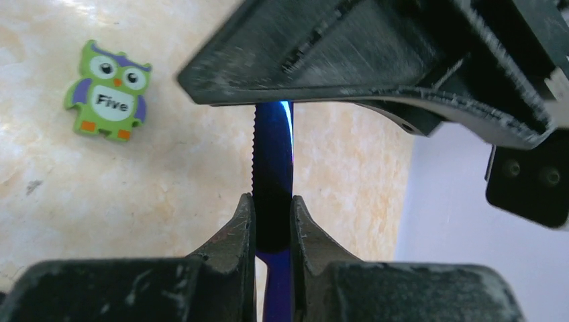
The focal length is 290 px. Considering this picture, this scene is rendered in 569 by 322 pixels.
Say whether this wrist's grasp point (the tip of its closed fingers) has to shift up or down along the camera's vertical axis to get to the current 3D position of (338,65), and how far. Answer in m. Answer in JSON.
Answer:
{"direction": "up", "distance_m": 0.053}

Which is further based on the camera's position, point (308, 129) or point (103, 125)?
point (308, 129)

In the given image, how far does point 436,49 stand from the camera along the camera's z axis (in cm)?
9.7

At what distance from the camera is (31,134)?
0.20 meters

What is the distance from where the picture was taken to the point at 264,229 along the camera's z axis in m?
0.10

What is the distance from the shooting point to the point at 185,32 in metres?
0.28

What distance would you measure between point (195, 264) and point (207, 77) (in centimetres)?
7.4

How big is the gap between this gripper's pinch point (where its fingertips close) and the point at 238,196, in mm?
192

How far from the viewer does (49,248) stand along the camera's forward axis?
0.21 metres

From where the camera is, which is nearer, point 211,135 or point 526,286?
point 211,135

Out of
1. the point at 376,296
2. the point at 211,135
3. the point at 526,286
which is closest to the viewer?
the point at 376,296

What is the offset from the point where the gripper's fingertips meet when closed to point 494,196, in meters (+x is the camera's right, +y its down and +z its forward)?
(0.113, -0.003, 0.001)

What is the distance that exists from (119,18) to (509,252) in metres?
0.69

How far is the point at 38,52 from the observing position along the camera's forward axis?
0.677ft

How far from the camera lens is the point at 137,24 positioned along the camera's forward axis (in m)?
0.25

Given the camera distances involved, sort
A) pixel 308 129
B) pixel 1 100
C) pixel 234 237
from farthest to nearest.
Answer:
pixel 308 129 > pixel 1 100 > pixel 234 237

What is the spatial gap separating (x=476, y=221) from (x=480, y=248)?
0.179 ft

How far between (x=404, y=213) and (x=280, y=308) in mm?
622

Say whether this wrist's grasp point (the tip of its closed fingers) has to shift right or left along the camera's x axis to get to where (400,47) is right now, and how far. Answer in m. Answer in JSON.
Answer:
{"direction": "right", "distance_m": 0.043}

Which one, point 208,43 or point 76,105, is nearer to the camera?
point 208,43

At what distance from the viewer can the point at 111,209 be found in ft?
0.79

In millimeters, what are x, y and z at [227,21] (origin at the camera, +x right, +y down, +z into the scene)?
(-18, -44, 91)

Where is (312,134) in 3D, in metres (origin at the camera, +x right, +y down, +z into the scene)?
(0.040, -0.042, 0.425)

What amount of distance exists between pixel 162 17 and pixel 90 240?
0.21m

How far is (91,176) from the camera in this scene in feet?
0.76

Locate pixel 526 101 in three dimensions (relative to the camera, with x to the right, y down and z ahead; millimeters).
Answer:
(76, -19, 90)

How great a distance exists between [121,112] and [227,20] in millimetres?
178
